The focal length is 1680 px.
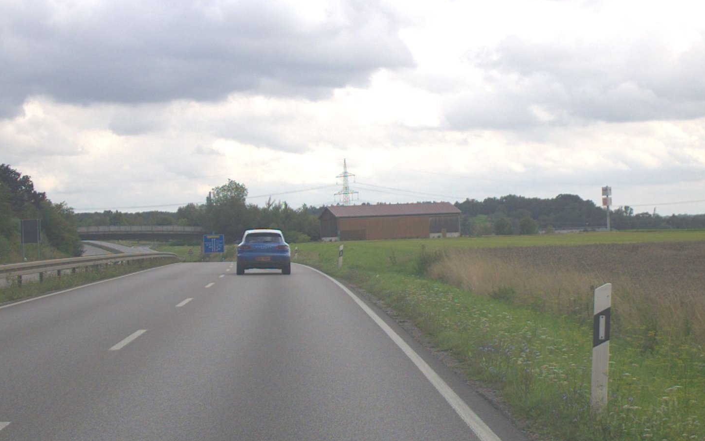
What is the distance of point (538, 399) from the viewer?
542 inches

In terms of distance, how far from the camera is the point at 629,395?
12.9 m

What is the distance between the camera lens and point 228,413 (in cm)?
1321

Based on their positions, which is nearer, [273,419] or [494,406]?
[273,419]

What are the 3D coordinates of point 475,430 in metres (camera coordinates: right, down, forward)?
(0.91, 1.55, 12.43)

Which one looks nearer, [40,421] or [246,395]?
[40,421]

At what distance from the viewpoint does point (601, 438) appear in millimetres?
11276

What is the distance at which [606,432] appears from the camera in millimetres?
11424

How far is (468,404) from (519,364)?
2721mm

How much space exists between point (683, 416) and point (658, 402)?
4.50 feet

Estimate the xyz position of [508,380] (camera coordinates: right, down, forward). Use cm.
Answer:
(150, 153, 1614)

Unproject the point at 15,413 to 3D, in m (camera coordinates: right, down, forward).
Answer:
(-2.73, 1.55, 13.48)

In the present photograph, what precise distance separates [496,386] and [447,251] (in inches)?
1722

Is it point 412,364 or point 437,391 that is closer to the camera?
point 437,391

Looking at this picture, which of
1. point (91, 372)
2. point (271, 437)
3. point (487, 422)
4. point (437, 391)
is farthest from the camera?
point (91, 372)

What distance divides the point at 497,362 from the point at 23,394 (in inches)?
186

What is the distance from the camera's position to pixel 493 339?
20403 mm

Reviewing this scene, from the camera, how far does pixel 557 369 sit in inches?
652

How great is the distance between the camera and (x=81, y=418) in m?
13.0

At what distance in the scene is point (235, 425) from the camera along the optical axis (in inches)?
496

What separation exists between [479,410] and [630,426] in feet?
7.81

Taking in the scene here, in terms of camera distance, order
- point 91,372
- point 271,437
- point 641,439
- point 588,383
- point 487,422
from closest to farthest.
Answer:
1. point 641,439
2. point 271,437
3. point 487,422
4. point 588,383
5. point 91,372

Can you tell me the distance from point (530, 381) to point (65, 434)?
4757 mm
